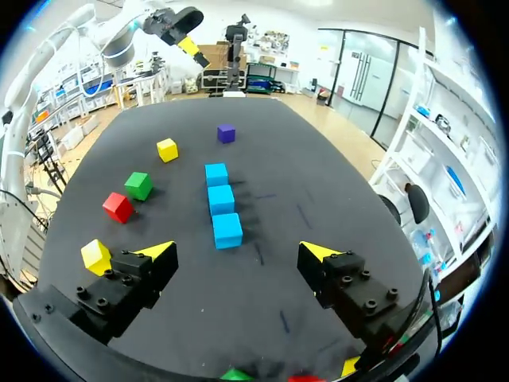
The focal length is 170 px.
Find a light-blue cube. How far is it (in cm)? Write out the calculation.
Position in the image: (227, 224)
Edge pixels: (214, 232), (241, 229)
Size in the image = sqrt((241 - 214)**2 + (232 - 229)**2) = 27 px
Physical size ~ 2.9 cm
Distance from the camera = focal length * physical size / size in the image = 170 * 2.9 / 27 = 18.3 cm
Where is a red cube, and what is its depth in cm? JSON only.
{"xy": [117, 206], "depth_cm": 17.7}
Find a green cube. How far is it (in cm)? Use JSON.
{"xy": [138, 185], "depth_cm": 20.8}
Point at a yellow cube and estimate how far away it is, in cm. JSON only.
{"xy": [167, 147], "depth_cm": 28.0}
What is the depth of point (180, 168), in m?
0.286
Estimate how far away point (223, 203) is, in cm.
20.3
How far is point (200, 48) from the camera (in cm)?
264.8
